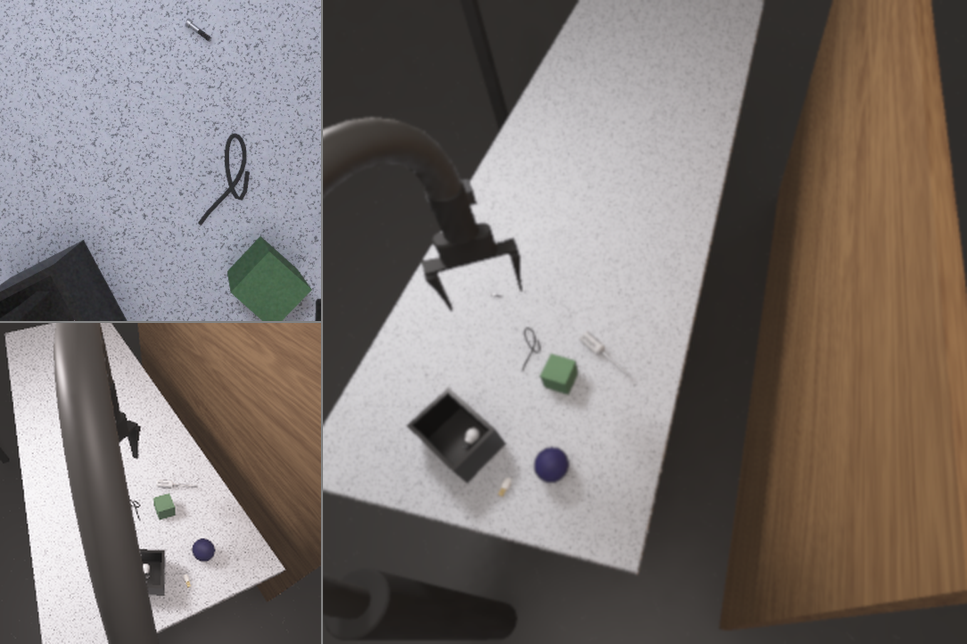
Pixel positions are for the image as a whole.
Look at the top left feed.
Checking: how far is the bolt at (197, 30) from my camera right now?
12.9 inches
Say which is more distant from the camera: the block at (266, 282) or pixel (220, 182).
pixel (220, 182)
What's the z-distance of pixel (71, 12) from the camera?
13.7 inches
